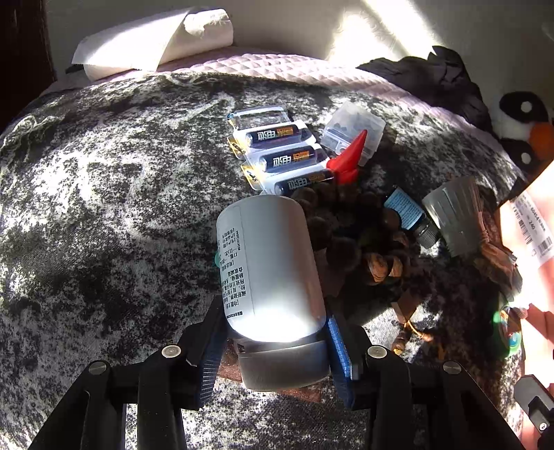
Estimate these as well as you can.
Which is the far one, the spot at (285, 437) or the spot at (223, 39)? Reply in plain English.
Between the spot at (285, 437) and the spot at (223, 39), the one lying at greater depth is the spot at (223, 39).

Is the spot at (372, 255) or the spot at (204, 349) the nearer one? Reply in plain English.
Between the spot at (204, 349) and the spot at (372, 255), the nearer to the camera turns out to be the spot at (204, 349).

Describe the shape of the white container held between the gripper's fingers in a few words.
Roughly cylindrical with rounded shoulders

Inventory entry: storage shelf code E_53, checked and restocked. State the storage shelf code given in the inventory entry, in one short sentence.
The storage shelf code is E_53.

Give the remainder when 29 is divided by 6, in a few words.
The remainder is 5

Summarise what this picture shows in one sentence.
A black robotic gripper holds a white bottle above a black-and-white patterned cloth scattered with batteries and other small items.

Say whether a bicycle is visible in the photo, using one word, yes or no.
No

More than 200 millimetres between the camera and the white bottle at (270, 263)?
No

